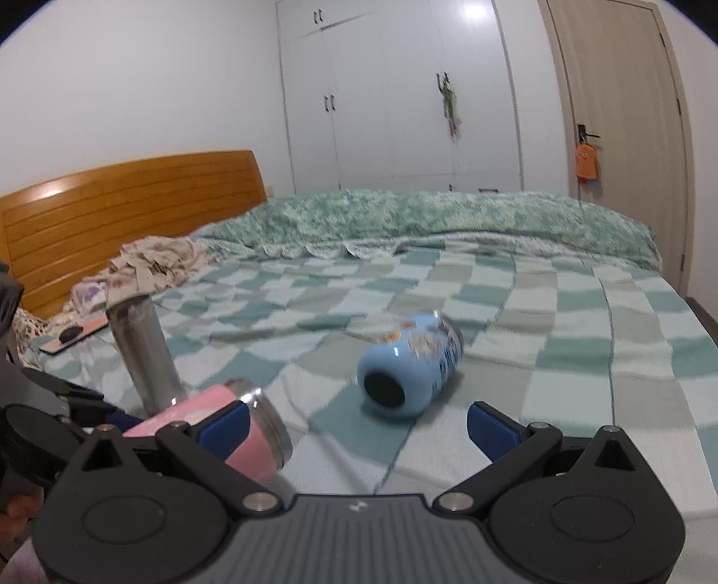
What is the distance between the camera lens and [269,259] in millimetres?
1081

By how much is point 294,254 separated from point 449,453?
0.92 meters

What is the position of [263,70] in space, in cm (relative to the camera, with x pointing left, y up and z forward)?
(76.9, 198.2, 197.4)

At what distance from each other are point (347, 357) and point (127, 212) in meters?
1.56

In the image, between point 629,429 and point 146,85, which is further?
point 146,85

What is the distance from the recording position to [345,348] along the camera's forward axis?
0.48 meters

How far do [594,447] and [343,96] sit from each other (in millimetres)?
2584

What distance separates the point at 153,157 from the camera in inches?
57.12

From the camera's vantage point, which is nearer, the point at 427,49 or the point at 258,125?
the point at 427,49

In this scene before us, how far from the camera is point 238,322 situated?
2.048ft

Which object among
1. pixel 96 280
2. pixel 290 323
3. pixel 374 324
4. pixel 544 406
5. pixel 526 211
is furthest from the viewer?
pixel 96 280

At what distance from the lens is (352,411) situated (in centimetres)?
34.6

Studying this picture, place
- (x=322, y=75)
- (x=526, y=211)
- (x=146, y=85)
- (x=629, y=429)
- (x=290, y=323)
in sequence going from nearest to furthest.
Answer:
(x=629, y=429) → (x=290, y=323) → (x=526, y=211) → (x=146, y=85) → (x=322, y=75)

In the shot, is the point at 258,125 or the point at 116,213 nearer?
the point at 116,213

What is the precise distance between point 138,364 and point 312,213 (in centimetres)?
108.3

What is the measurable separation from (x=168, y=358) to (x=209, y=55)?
92.10 inches

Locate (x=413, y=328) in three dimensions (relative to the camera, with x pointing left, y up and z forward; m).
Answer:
(-0.054, -0.004, 0.344)

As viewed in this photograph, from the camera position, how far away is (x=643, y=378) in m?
0.29

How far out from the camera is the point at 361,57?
182.0cm

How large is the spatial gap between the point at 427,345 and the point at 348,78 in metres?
2.42

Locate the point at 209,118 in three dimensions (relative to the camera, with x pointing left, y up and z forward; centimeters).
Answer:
(98.9, 133.3, 170.8)

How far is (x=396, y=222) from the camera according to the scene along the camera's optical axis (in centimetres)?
103.2

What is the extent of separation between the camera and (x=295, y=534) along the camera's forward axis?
0.05 metres
